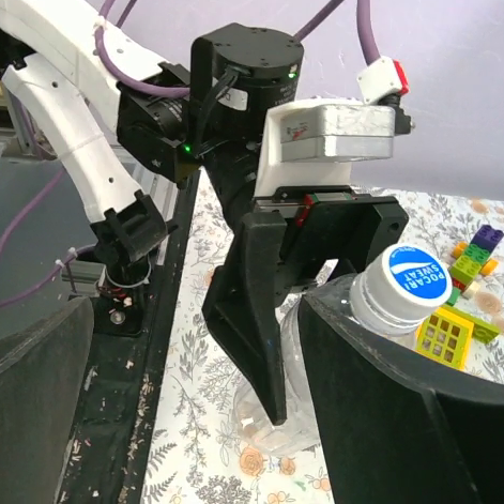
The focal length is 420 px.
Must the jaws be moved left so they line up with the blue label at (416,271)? Nope
